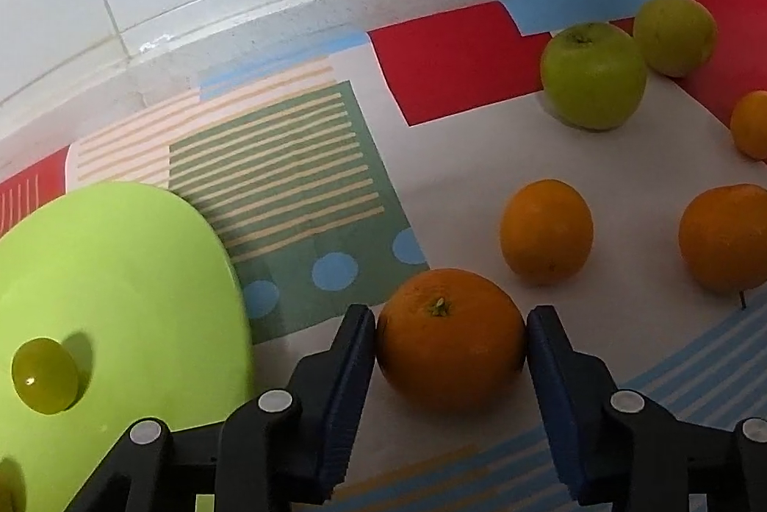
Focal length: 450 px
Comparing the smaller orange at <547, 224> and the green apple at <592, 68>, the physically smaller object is the smaller orange.
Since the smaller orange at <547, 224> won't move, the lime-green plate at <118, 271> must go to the right in the image to meet it.
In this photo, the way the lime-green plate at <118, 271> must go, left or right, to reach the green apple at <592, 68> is right.
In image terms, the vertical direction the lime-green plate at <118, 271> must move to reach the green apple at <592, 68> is up.
